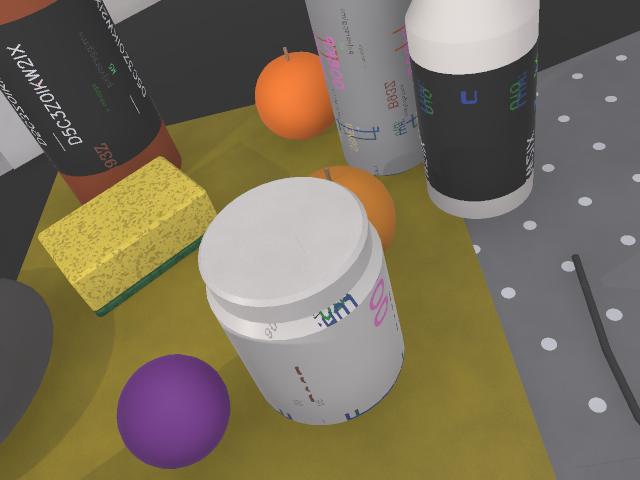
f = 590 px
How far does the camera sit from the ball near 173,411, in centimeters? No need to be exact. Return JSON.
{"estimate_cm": 26}
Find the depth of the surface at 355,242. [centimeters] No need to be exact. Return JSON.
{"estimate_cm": 24}
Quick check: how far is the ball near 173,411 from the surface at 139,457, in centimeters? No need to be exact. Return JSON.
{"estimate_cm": 3}
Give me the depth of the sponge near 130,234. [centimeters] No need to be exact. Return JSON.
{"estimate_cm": 37}
